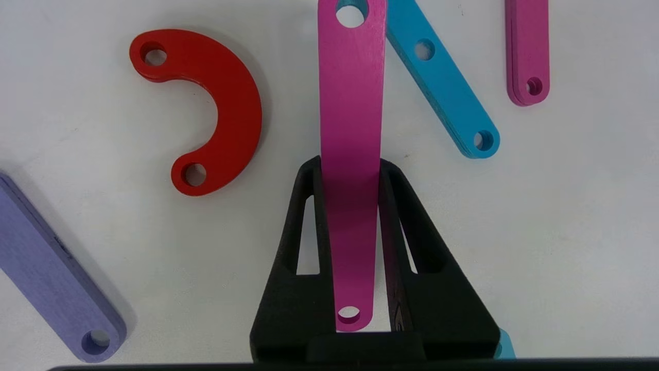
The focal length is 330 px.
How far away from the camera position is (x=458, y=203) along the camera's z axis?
6.31 inches

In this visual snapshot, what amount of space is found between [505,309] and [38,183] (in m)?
0.218

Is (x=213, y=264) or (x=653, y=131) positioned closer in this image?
(x=213, y=264)

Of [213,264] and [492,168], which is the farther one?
[492,168]

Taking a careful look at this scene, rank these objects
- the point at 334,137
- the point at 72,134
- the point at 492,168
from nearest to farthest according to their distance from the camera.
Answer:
1. the point at 334,137
2. the point at 72,134
3. the point at 492,168

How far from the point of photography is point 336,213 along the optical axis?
0.123 meters

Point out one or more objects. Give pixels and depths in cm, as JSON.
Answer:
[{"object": "purple bar", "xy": [52, 278], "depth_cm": 12.7}, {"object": "pink bar", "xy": [351, 129], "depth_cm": 11.2}, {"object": "red C-curve", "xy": [239, 106], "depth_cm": 13.7}, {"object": "blue bar", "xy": [442, 93], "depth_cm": 15.2}]

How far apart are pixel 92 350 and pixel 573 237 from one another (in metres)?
0.228

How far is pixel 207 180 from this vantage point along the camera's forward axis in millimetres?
136

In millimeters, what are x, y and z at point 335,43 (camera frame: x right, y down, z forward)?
(3, -43, 102)

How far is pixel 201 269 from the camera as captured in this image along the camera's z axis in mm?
142

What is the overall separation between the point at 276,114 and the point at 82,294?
10.6cm

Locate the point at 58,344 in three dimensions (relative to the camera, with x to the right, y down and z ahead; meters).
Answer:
(-0.109, 0.066, 0.134)

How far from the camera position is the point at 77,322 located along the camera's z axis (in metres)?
0.129

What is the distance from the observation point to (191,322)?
0.142 meters

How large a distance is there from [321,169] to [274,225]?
4.3 centimetres

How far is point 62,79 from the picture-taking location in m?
0.133

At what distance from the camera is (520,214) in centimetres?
16.5
